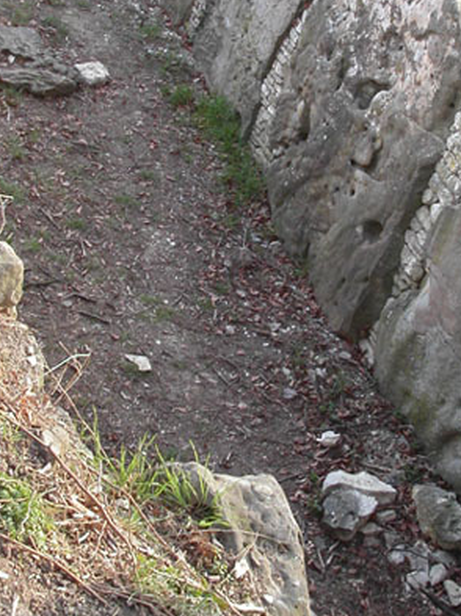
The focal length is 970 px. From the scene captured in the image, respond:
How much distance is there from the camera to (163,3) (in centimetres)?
966

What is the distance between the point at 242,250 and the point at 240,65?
1984 millimetres

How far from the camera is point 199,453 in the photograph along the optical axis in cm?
557

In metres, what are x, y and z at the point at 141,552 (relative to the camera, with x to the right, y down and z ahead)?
(-0.29, 0.82, 3.39)

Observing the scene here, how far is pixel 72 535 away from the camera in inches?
132

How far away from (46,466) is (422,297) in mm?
3104

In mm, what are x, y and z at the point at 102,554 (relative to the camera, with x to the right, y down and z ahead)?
(-414, 799, 3312)

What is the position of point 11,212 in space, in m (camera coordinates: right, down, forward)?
(-1.51, -0.67, 6.82)

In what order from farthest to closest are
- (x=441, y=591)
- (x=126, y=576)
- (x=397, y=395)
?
(x=397, y=395)
(x=441, y=591)
(x=126, y=576)

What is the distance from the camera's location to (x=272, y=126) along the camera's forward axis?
7.67 metres

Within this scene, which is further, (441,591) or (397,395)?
(397,395)

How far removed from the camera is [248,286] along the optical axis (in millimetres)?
6901

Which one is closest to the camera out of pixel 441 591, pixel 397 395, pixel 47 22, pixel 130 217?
pixel 441 591

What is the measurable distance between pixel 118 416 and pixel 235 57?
3922 millimetres

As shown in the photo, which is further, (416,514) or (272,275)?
(272,275)

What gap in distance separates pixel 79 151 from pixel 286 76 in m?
1.74

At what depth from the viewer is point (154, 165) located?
7723mm

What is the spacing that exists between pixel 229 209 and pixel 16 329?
11.5 feet

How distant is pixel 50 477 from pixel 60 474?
0.05 meters

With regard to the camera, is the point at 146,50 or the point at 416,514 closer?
the point at 416,514

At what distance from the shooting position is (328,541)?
530 cm

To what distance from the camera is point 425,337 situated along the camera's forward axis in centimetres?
582

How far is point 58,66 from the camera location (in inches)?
326
